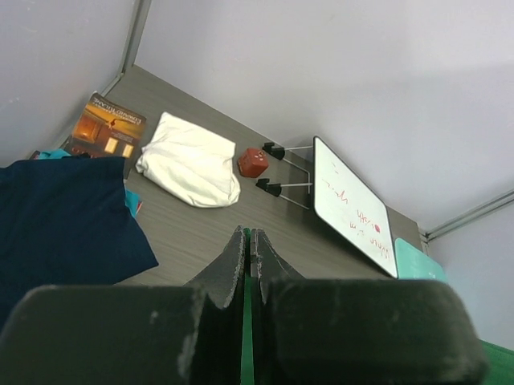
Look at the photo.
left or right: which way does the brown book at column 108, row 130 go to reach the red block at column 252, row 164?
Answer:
right
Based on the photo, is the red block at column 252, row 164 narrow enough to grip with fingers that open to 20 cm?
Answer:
yes
